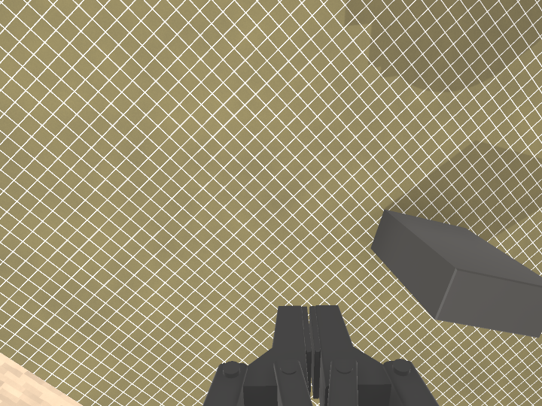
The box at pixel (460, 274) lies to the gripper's right.
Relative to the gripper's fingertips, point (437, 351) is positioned 12 centimeters right, 16 centimeters down and 16 centimeters forward.
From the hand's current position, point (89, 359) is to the left.
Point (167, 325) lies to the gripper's left.
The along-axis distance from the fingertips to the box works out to 7 centimeters.
